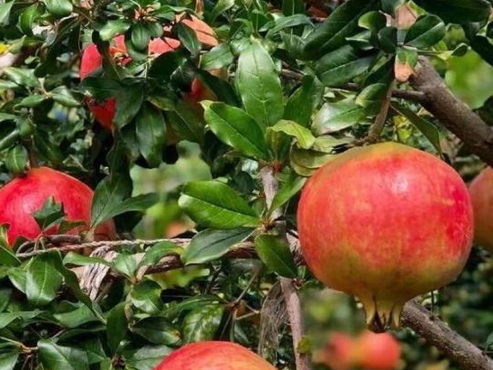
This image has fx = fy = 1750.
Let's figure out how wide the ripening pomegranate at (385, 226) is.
Approximately 8.7 cm.
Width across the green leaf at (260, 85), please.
The green leaf at (260, 85): about 2.4 cm.
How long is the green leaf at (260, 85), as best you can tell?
I make the green leaf at (260, 85) about 4.8 cm.
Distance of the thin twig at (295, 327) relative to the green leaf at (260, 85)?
My estimate is 13.1 cm.
